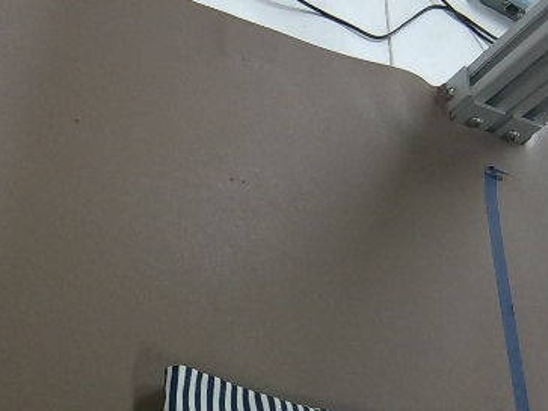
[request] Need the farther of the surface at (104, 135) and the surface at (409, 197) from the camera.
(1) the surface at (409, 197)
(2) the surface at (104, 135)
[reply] 1
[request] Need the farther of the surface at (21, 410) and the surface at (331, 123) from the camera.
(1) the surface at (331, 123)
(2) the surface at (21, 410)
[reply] 1
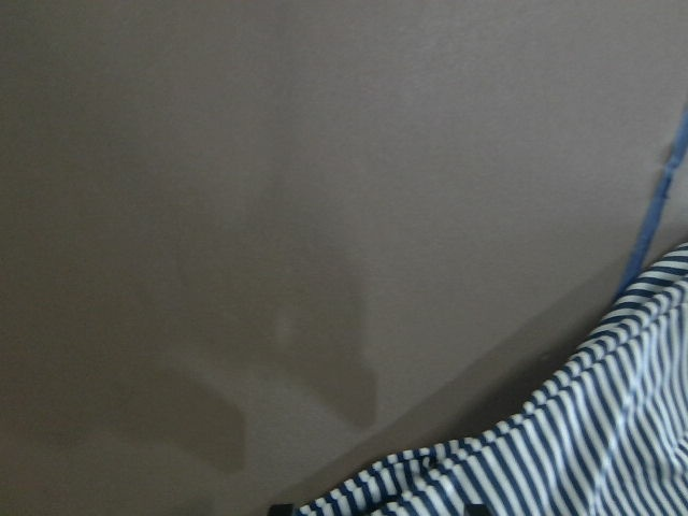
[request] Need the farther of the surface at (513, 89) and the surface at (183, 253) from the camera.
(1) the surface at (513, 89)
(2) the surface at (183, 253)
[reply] 1
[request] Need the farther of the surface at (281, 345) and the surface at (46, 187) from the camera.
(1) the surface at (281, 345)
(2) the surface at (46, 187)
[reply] 1
